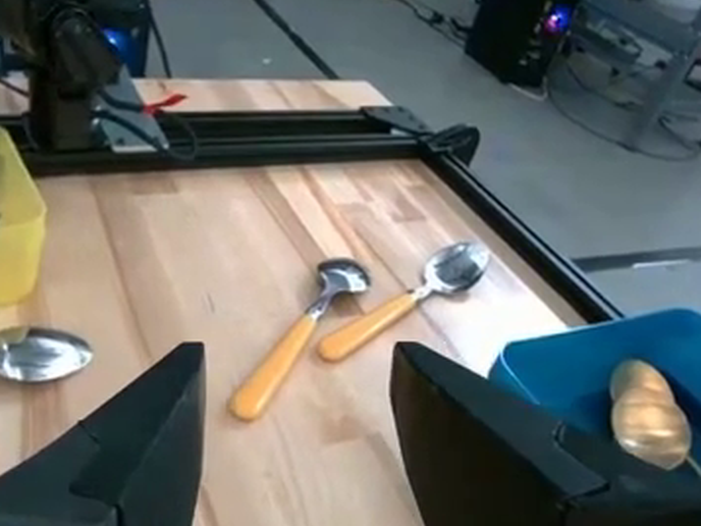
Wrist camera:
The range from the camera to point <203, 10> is 3.38 m.
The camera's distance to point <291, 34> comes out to 3.35 m.
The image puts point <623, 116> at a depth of 3.51 m.
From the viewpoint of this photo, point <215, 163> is 0.57 m away.
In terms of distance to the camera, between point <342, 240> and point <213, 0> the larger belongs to point <213, 0>.
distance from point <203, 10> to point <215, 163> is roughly 3.16 m
